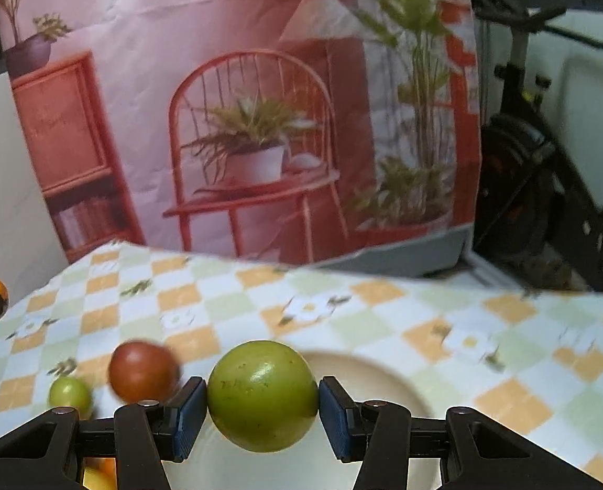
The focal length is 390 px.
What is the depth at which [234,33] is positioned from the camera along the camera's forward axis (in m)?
0.812

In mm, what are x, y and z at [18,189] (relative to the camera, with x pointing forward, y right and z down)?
(1000, -889, -207)

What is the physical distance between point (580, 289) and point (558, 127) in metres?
0.577

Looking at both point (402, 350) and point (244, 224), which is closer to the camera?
point (402, 350)

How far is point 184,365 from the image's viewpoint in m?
0.365

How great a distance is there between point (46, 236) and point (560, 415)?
4.441 ft

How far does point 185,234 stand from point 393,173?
0.598 meters

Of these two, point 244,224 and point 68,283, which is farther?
point 244,224

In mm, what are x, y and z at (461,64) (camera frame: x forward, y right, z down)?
(1022, 488, -554)

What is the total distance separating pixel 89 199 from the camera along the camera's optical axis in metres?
0.830

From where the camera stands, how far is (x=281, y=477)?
9.40 inches

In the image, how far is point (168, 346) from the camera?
15.60 inches

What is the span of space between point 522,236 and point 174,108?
111.3cm

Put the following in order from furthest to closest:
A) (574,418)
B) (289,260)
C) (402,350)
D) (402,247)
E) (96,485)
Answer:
(402,247) → (289,260) → (402,350) → (574,418) → (96,485)

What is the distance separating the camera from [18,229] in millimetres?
1044

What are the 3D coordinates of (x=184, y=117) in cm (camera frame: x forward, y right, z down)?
(84.9, -26.3, -30.3)

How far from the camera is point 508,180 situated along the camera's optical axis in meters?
1.152

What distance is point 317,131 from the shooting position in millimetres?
973

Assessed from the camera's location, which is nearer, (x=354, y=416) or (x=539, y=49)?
(x=354, y=416)

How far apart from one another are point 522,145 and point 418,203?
40.0 centimetres

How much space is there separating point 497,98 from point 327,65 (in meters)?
0.626

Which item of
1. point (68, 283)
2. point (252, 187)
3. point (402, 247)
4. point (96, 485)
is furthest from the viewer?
point (402, 247)

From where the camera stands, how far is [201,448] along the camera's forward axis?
0.862 feet
